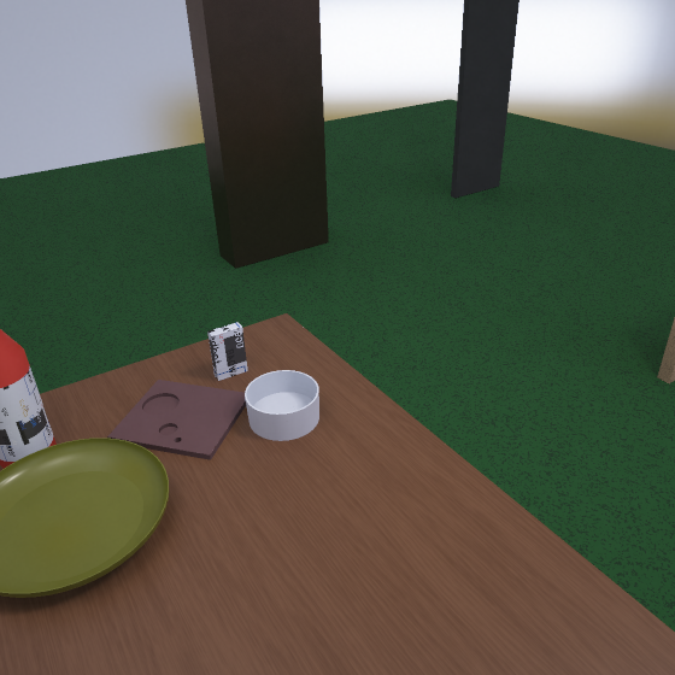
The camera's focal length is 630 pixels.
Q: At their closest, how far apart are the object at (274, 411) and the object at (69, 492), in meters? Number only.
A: 0.12
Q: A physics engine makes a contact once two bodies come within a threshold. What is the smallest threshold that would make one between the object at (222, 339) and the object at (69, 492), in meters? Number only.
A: 0.17
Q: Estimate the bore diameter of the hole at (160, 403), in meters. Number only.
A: 0.05
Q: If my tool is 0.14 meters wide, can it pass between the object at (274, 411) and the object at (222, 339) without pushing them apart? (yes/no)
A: no
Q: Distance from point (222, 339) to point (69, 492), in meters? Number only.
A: 0.27
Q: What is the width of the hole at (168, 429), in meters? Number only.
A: 0.02
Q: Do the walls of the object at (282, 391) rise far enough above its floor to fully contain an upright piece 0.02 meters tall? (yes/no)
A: yes
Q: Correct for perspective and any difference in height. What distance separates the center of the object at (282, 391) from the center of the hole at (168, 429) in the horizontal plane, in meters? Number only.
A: 0.14
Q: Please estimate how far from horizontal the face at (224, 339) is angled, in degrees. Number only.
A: 89
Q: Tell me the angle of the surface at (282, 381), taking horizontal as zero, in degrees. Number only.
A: 88
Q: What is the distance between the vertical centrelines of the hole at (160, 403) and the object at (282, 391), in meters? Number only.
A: 0.16
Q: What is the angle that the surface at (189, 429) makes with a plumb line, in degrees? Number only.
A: 90
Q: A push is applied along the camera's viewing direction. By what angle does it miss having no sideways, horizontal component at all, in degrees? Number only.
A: 58
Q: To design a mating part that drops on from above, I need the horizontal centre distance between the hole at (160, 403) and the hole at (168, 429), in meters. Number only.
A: 0.06
